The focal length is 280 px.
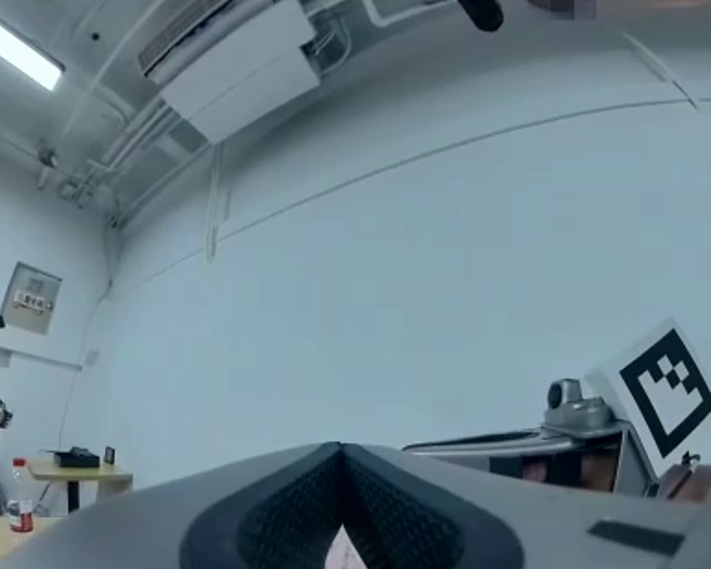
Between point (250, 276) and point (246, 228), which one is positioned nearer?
point (250, 276)

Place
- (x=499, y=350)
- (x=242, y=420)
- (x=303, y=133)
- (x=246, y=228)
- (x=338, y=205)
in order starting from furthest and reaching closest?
(x=303, y=133) → (x=246, y=228) → (x=338, y=205) → (x=242, y=420) → (x=499, y=350)

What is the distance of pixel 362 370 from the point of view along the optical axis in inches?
36.33

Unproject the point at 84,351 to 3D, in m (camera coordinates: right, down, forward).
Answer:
(-2.516, 0.577, 1.904)

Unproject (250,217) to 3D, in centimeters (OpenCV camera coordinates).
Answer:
(-60.2, -39.5, 153.8)

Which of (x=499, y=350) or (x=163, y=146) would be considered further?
(x=163, y=146)

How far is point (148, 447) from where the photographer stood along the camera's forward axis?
1.24 m

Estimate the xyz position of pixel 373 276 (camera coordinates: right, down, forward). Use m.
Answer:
(0.069, -0.032, 1.049)

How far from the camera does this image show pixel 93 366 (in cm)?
190.1

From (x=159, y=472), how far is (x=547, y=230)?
2.12 metres

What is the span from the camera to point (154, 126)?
5.722 ft

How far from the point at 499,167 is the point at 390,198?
17.99 inches

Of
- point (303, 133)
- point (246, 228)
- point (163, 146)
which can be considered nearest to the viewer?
point (246, 228)

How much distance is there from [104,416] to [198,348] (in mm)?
1334

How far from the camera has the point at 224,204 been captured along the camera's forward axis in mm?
1755

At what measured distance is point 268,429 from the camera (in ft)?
3.20

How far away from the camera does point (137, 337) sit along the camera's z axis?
1664 millimetres

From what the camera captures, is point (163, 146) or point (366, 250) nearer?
point (366, 250)

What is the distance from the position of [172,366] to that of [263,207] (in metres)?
1.05

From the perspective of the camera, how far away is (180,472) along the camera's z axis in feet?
3.53

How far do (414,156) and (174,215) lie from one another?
197.1 centimetres

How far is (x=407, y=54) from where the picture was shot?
5.253 feet

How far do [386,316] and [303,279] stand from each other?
1.379 ft
